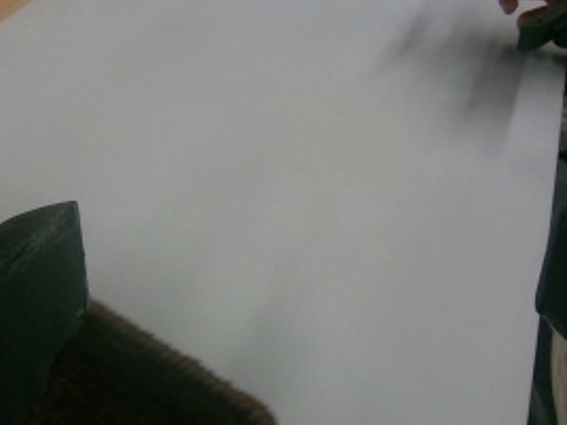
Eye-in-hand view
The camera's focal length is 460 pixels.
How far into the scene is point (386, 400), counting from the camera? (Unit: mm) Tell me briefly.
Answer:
261 millimeters, roughly.
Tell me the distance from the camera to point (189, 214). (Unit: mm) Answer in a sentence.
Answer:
That's 316 millimeters.
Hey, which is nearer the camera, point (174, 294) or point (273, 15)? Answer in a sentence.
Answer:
Pretty sure it's point (174, 294).
